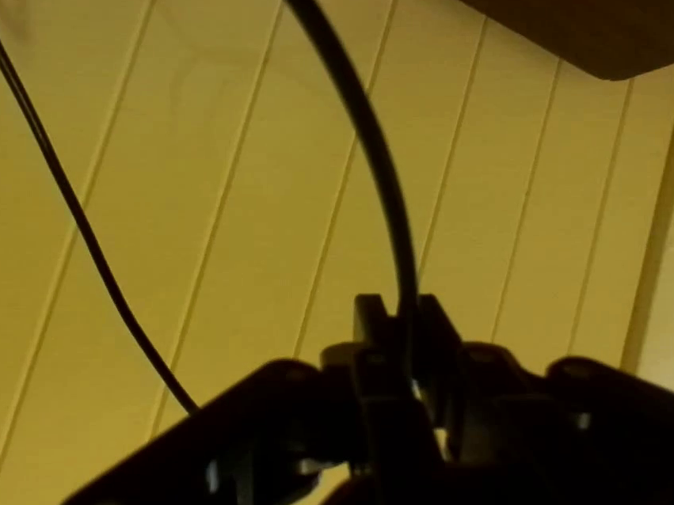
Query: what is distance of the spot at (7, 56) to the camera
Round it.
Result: The estimated depth of the spot at (7, 56) from the camera is 33 centimetres.
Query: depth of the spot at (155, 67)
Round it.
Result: Measured from the camera, the spot at (155, 67) is 36 centimetres away.
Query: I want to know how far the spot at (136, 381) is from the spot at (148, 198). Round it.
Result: The straight-line distance between the spot at (136, 381) and the spot at (148, 198) is 12 centimetres.
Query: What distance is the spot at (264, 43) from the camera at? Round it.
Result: The camera sees the spot at (264, 43) at a depth of 40 centimetres.
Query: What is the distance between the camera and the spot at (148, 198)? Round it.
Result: Relative to the camera, the spot at (148, 198) sits at a depth of 36 centimetres.
